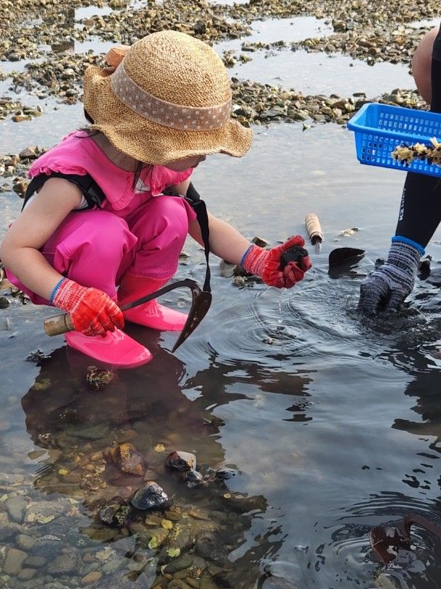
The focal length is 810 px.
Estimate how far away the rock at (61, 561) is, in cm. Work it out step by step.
Edges: (77, 550), (54, 576)
Actual size ~ 9.0 cm
Size in pixels = sqrt((77 - 54)**2 + (576 - 550)**2) = 35 px
Depth = focal length * actual size / size in pixels = 810 * 9.0 / 35 = 208.3 cm
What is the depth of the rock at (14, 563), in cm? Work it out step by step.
Edges: (19, 549), (7, 574)
Actual size ~ 7.2 cm
Size in pixels = sqrt((19 - 7)**2 + (574 - 549)**2) = 28 px
Depth = focal length * actual size / size in pixels = 810 * 7.2 / 28 = 208.3 cm
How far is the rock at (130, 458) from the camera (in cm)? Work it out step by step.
Edges: (128, 443), (128, 475)
Actual size ~ 9.8 cm
Size in pixels = 475 - 443 = 32 px
Depth = focal length * actual size / size in pixels = 810 * 9.8 / 32 = 248.1 cm
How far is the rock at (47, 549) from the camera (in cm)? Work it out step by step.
Edges: (31, 548), (62, 548)
Actual size ~ 8.3 cm
Size in pixels = 62 - 31 = 31 px
Depth = focal length * actual size / size in pixels = 810 * 8.3 / 31 = 216.9 cm
